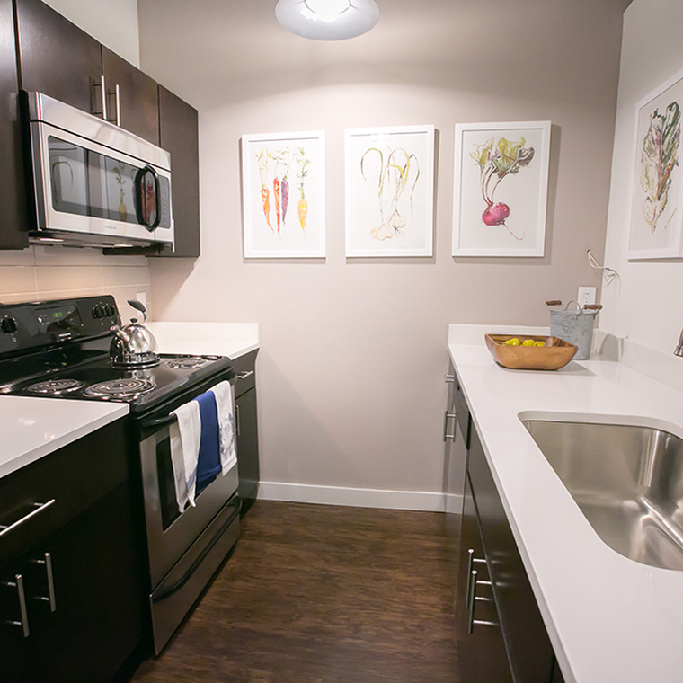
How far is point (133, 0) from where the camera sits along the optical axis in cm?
237

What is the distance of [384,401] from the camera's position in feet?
8.21

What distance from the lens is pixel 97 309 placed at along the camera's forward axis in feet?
6.69

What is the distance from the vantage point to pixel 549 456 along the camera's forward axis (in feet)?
4.05

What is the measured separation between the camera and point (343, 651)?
1617mm

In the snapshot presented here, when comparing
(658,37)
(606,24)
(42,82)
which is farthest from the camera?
(606,24)

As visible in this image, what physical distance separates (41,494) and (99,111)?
4.49ft

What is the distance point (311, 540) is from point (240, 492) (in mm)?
417

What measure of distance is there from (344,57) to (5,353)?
76.6 inches

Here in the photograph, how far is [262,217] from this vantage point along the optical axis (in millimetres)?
2439

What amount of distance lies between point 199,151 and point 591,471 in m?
2.28

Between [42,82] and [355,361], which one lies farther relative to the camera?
[355,361]

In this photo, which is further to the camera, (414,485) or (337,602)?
(414,485)

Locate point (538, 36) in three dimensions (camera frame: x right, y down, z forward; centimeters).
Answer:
(90, -139, 215)

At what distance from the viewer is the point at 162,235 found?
209cm

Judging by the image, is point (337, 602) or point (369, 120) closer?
point (337, 602)

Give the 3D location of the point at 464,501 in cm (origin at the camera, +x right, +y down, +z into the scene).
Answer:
(39, 51, 150)

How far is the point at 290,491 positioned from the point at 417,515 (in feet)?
2.31

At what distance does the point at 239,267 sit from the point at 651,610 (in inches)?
89.9

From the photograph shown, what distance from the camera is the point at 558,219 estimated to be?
7.38 feet

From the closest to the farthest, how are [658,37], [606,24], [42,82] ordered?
[42,82]
[658,37]
[606,24]

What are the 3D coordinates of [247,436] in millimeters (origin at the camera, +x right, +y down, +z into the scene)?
(-485, 489, 2438)

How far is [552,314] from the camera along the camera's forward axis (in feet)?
6.86
